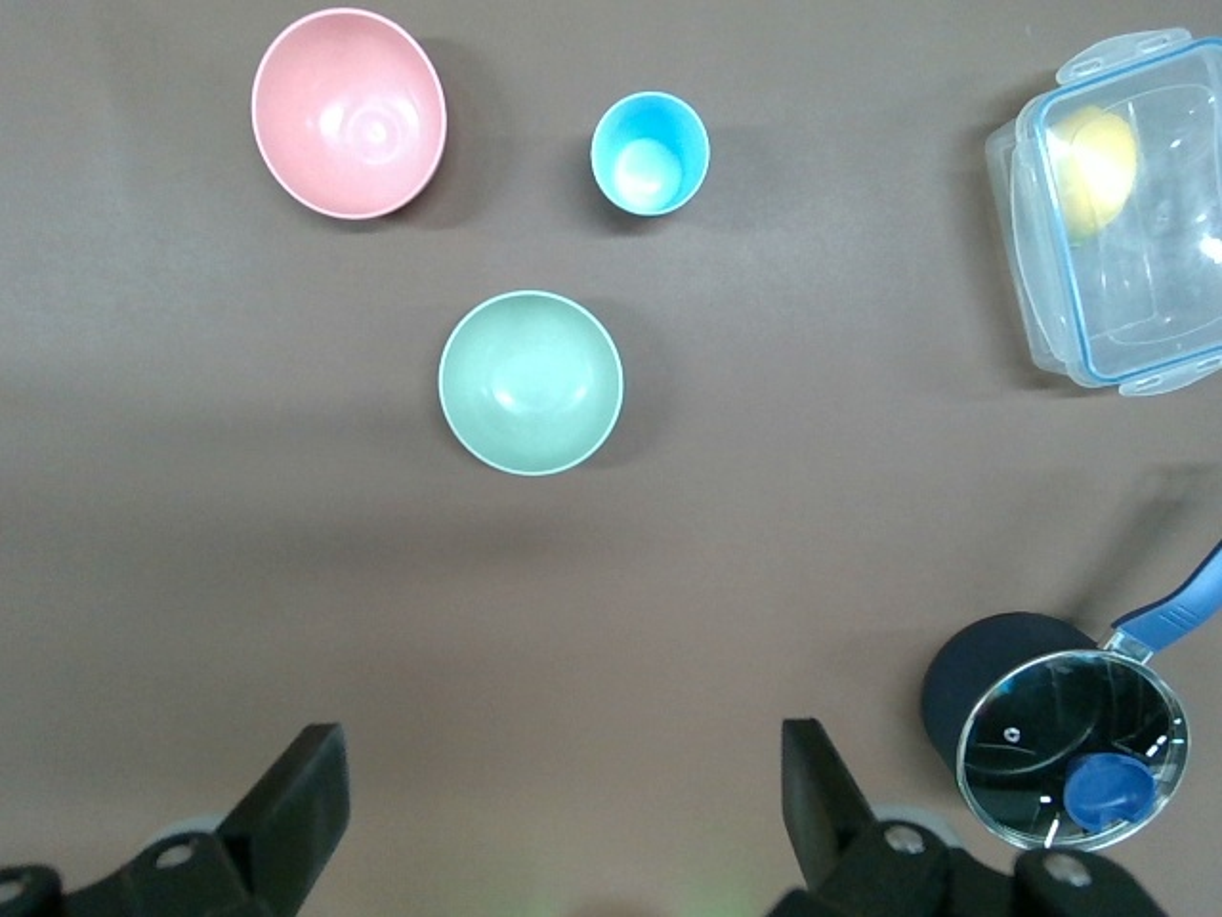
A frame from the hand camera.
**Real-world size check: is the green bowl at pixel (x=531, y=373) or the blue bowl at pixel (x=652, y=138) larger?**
green bowl

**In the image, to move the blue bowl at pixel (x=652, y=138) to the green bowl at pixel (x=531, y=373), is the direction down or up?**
down

